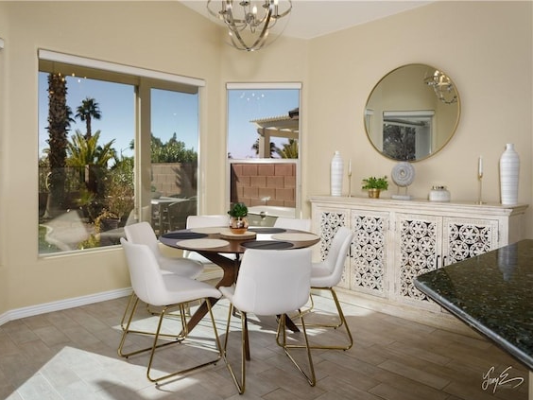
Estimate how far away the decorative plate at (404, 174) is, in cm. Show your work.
Opposite edges: (403, 161), (403, 187)
Physical size ≈ 24.4 cm
Apparent size = 187 - 161 = 26 px
Focal length ≈ 440 px
Distance = focal length * physical size / apparent size = 440 * 24.4 / 26 = 412.9 cm
